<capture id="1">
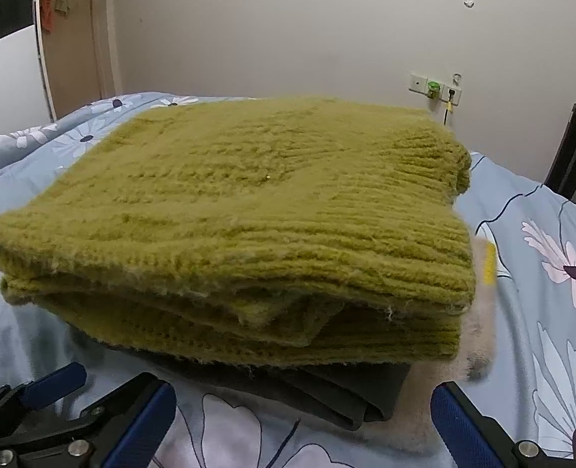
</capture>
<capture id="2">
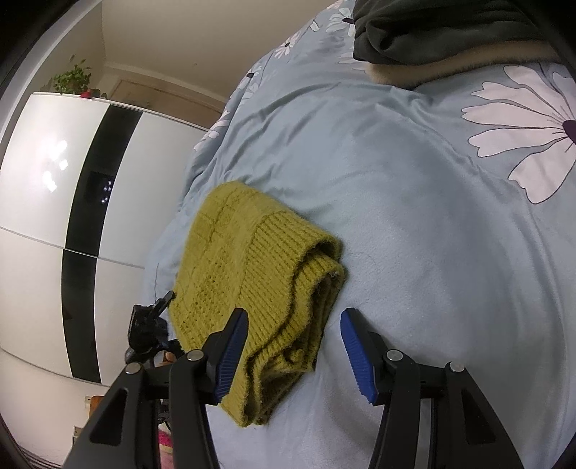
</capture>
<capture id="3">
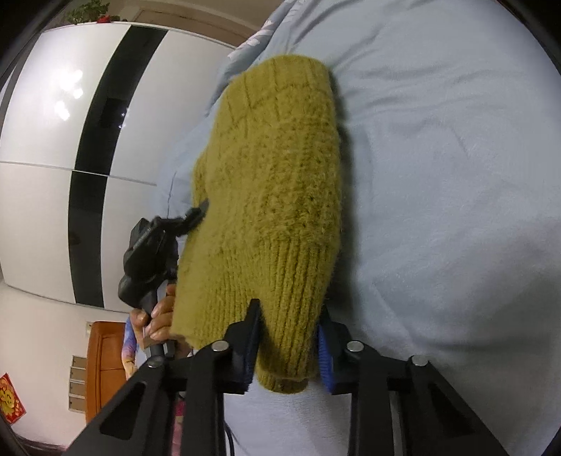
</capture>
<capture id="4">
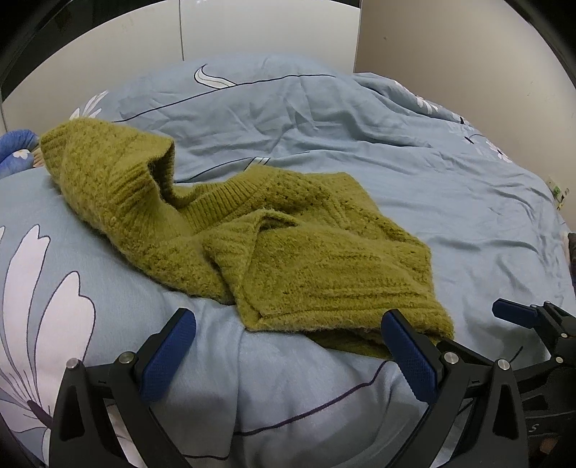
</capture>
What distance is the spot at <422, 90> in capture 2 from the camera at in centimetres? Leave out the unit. 13.7
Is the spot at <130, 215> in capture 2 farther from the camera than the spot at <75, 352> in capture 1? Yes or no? yes
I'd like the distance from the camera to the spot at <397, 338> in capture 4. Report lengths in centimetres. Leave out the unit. 8.6
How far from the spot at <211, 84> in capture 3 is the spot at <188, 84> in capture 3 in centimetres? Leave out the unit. 13.2
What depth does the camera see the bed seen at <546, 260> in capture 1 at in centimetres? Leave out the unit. 24.6
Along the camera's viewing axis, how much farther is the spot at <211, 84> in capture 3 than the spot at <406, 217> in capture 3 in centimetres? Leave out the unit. 91.7
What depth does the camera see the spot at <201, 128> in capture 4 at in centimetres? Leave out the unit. 27.6
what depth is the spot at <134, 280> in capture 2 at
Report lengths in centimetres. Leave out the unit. 109.5
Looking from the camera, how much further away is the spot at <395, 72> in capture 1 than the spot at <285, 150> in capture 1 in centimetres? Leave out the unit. 111.6
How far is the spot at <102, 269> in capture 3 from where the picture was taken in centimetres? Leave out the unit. 103.3
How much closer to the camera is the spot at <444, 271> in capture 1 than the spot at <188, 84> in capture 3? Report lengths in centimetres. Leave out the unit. 88.7
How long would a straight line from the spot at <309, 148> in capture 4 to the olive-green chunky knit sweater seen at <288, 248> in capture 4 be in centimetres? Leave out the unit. 24.6
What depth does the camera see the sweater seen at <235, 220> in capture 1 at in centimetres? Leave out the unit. 9.4
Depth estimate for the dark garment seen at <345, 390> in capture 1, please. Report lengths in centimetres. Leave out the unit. 13.0
